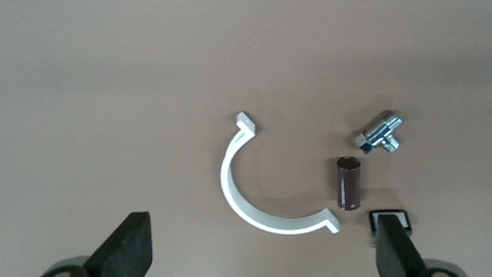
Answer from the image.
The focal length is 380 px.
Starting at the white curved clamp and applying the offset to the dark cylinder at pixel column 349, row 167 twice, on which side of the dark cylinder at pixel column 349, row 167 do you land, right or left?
right
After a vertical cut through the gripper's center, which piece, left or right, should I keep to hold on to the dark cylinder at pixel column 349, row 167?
right
